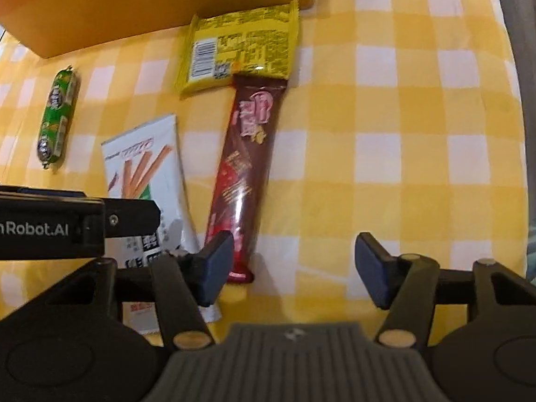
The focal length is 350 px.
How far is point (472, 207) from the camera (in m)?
0.181
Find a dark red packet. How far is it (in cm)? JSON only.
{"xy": [253, 121], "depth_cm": 20.6}
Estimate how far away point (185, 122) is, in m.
0.230
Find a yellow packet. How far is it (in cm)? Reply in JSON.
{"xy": [255, 41], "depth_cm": 22.6}
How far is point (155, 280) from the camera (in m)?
0.079
